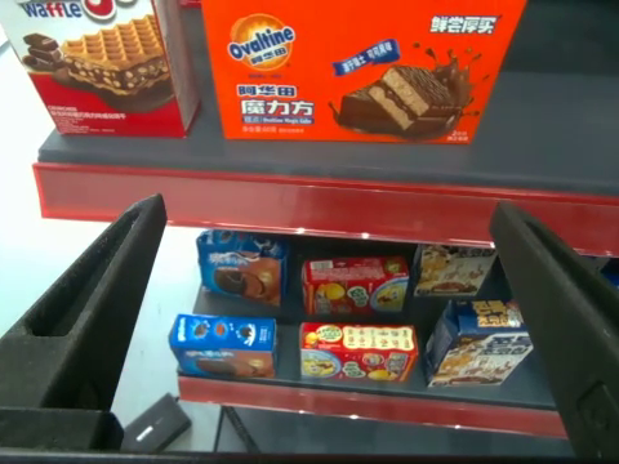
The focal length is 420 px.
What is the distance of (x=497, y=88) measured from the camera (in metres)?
0.34

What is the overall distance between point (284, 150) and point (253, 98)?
4.0 cm

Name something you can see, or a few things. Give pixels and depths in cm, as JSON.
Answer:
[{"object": "waffle box", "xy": [102, 58], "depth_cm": 25.8}, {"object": "orange chocolate-wafer box", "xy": [361, 71], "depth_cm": 25.7}]

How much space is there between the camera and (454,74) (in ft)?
0.84

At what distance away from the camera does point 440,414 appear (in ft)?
1.99

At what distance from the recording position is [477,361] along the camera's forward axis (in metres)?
0.55

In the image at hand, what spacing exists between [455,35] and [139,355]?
48.95 inches

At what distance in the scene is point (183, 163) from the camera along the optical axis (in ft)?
0.94

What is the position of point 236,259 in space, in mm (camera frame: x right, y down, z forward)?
(-111, 42, 639)

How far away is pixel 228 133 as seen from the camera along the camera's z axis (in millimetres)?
295

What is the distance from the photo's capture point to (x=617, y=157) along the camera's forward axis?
294 millimetres

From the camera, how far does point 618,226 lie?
0.28m

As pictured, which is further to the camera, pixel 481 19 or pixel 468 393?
pixel 468 393

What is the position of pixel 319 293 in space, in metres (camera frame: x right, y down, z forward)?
(0.014, 0.092, 0.634)

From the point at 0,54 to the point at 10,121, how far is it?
2.331 feet

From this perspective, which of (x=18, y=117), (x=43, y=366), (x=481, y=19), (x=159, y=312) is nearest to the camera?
(x=43, y=366)

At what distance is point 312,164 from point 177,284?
1.22m

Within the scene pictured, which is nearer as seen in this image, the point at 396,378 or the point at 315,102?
the point at 315,102
